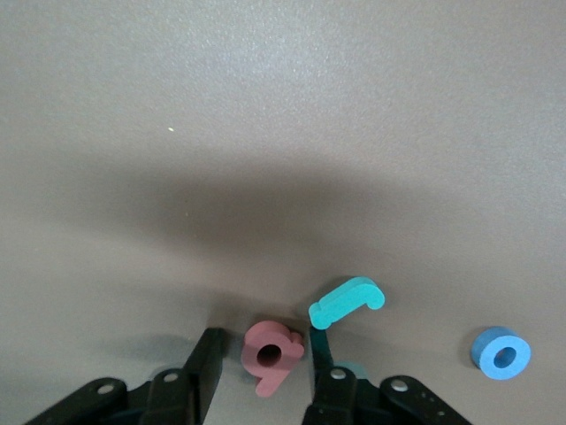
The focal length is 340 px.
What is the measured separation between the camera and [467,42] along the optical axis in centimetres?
13.1

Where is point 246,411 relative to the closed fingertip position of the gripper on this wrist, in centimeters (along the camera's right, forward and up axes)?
(-0.9, 0.2, -3.3)

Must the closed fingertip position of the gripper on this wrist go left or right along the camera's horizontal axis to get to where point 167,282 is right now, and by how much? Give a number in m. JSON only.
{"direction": "left", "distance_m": 0.040}

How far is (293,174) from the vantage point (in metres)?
0.139

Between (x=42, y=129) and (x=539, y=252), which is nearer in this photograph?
(x=42, y=129)

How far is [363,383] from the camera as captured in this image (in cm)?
11.9

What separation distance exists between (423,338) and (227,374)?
0.095m

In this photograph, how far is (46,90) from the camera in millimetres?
124

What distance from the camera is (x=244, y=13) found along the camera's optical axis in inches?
4.83

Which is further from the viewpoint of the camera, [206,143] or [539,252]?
[539,252]

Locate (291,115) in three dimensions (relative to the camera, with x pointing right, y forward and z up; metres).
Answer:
(0.002, 0.133, 0.039)

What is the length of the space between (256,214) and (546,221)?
0.130m

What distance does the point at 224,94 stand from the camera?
0.129 metres

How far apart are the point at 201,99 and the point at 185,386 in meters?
0.101

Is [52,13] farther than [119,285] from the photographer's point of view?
No

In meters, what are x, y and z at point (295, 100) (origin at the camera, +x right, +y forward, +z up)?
(0.004, 0.132, 0.044)

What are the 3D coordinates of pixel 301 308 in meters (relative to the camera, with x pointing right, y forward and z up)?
(0.007, 0.154, -0.042)

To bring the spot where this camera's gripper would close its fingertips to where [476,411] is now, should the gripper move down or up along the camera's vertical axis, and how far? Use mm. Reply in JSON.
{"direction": "down", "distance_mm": 39}

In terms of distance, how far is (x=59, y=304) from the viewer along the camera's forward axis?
14.6 cm

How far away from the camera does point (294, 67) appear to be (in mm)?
129

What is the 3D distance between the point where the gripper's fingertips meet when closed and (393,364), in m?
0.064

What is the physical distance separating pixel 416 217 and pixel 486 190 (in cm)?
3.3

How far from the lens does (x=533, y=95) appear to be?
0.452 feet

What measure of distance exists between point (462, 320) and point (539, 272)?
4.2 centimetres

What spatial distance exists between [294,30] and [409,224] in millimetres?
90
